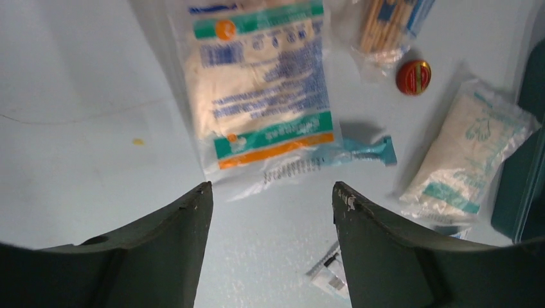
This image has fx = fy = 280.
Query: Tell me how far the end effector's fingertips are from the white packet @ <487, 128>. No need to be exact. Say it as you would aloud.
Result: Nineteen centimetres
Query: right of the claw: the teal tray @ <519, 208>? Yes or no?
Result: Yes
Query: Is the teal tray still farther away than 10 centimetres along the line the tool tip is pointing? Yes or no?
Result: No
